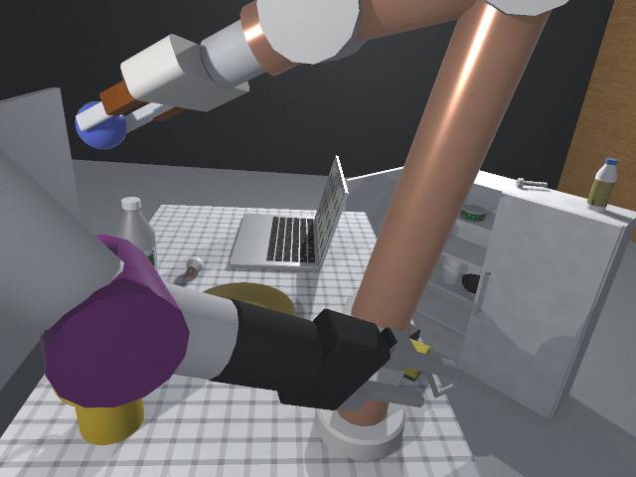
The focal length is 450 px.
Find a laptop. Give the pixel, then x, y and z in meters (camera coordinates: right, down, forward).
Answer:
(292,234), at (-0.066, -0.012, 1.167)

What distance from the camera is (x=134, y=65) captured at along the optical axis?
0.437 m

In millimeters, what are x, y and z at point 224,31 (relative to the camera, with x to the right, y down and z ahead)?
(-94, -208, 453)

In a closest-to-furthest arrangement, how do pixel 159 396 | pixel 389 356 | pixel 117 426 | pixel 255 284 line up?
pixel 389 356, pixel 117 426, pixel 159 396, pixel 255 284

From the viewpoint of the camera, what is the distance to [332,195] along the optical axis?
108.7cm

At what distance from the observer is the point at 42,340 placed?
8.89 inches

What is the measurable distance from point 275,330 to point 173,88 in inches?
11.31

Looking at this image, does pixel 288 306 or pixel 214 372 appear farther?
pixel 288 306

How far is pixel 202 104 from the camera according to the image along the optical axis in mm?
534

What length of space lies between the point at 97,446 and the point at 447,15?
62.6cm

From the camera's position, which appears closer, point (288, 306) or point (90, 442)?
point (90, 442)

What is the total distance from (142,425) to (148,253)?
0.299 metres

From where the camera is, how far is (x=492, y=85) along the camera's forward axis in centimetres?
39.1

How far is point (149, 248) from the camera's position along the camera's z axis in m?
0.790

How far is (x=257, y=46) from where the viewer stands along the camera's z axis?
0.433 m

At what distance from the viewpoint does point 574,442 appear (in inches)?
56.71

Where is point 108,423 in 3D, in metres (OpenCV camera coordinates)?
(-0.259, 0.229, 0.559)

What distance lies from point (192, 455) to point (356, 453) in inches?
8.10
